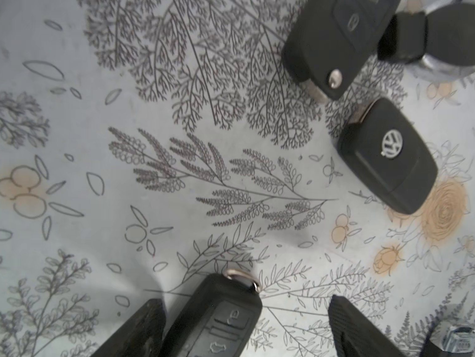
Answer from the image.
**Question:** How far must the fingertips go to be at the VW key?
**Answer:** Distance from the claw tips to the VW key is estimated at 9.5cm.

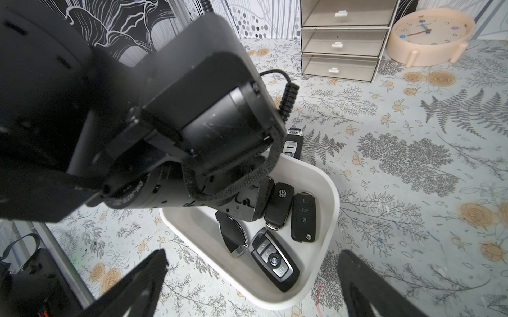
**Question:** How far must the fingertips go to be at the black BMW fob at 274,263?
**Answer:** Distance from the claw tips to the black BMW fob at 274,263 is estimated at 16.4cm.

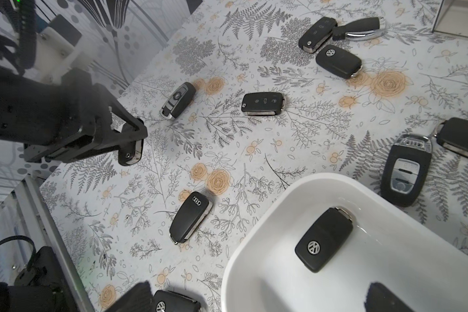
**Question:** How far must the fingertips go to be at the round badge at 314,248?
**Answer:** Distance from the claw tips to the round badge at 314,248 is estimated at 14.8cm.

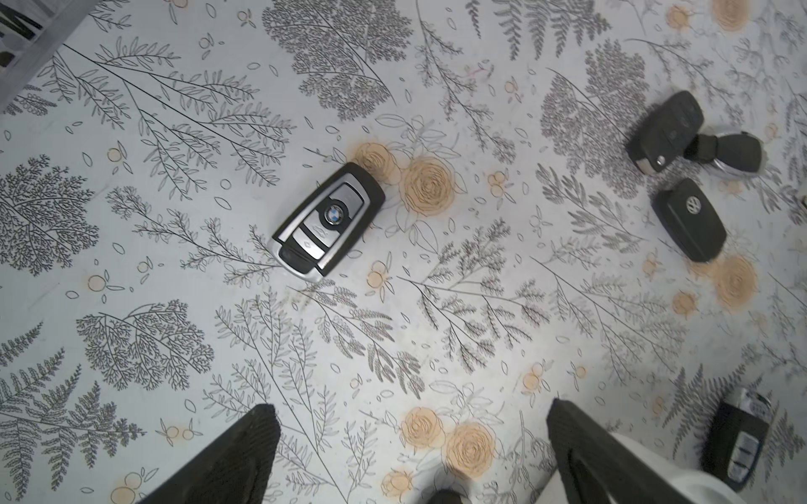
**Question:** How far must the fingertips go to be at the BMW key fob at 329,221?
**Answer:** Distance from the claw tips to the BMW key fob at 329,221 is estimated at 11.4cm.

